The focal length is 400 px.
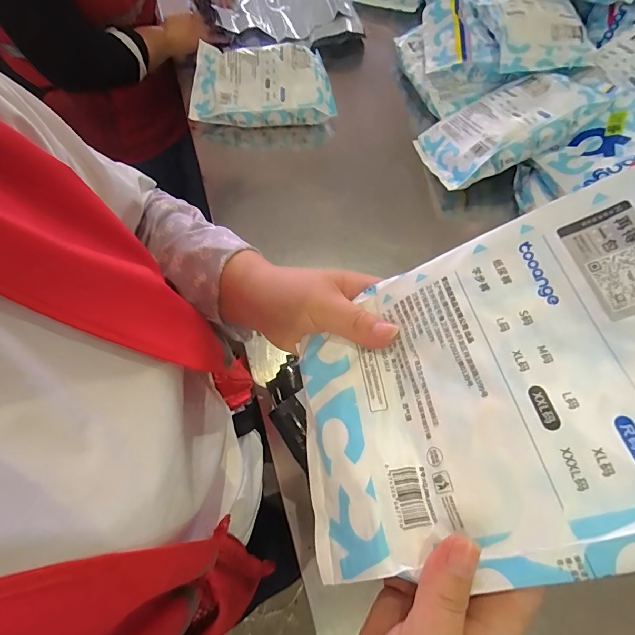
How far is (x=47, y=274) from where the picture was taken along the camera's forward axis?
21.9 centimetres

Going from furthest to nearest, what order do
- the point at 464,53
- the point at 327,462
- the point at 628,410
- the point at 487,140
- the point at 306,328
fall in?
the point at 464,53 → the point at 487,140 → the point at 306,328 → the point at 327,462 → the point at 628,410

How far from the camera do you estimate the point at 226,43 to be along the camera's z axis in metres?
0.86

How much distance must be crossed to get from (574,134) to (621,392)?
0.63 meters

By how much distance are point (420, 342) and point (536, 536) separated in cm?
11.4

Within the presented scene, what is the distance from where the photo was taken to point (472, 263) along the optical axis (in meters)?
0.24

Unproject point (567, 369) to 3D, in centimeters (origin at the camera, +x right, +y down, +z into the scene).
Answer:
(12.6, 2.6, 20.2)

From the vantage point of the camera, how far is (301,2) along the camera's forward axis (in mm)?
992

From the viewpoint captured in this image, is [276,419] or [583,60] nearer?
[276,419]

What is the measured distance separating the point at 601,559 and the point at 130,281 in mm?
294

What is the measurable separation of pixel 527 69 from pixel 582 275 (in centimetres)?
69.1

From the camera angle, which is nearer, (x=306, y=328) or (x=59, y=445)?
(x=59, y=445)

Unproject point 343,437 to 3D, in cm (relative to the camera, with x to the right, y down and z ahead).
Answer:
(1.6, 7.5, 24.8)

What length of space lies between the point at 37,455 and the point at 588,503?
10.46 inches

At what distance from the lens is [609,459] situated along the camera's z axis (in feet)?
0.59

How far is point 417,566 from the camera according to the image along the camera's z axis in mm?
201

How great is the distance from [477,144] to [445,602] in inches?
27.18

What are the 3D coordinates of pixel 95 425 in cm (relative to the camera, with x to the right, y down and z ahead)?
(-13.0, 6.3, 23.4)

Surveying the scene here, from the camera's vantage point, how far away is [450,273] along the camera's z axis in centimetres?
24.9

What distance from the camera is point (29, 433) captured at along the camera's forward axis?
20.5 cm

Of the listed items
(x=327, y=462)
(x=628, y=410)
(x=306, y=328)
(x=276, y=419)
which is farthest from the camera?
(x=276, y=419)

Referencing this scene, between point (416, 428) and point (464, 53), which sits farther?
point (464, 53)

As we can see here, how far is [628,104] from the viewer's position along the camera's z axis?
2.068 feet
